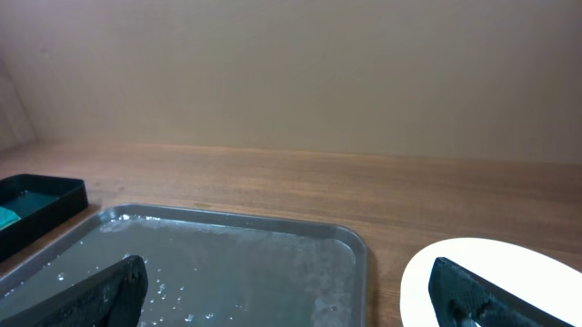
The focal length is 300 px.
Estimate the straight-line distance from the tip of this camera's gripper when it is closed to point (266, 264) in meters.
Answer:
0.269

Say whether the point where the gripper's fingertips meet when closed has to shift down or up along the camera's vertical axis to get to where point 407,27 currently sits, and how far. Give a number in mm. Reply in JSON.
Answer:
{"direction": "up", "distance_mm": 265}

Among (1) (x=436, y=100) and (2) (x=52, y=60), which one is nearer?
(1) (x=436, y=100)

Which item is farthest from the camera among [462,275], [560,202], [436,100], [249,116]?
[249,116]

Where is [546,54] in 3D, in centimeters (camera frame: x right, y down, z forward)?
(41.1, -17.1, 46.6)

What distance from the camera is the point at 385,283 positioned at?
12.41 inches

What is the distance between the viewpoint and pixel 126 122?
76.4 cm

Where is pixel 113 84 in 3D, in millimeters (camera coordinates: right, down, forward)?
(-433, -194, 724)

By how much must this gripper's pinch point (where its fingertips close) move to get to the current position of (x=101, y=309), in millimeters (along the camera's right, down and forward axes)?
(-47, 2, -22)

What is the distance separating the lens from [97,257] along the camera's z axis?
380mm

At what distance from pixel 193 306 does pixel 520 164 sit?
1.931 feet

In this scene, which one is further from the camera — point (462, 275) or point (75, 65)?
point (75, 65)

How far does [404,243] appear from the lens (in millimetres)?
369

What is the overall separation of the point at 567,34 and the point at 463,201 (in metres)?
0.302

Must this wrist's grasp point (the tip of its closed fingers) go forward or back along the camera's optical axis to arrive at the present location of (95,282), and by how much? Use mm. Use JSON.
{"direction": "back", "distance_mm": 23}

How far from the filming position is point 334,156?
0.621m

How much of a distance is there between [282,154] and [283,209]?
21.2cm

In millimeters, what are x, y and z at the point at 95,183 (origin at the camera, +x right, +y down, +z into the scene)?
(-384, 43, 581)

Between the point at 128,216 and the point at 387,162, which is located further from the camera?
the point at 387,162

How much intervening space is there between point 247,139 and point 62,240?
1.288 feet

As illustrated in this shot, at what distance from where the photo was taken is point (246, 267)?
34.7 centimetres

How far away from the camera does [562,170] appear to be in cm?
50.6

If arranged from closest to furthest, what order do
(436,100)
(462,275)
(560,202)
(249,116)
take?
(462,275) < (560,202) < (436,100) < (249,116)

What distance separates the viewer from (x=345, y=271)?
1.085ft

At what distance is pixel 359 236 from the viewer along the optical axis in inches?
14.24

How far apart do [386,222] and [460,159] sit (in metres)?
0.269

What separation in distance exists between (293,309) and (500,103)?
0.496 meters
